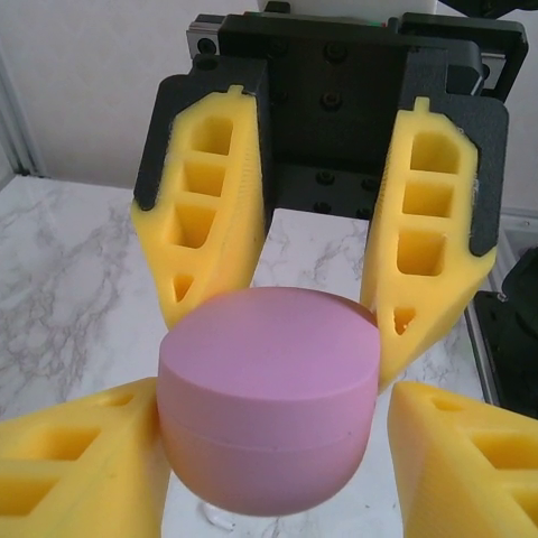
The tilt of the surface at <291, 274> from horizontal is 0 degrees.
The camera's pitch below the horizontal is 44 degrees.
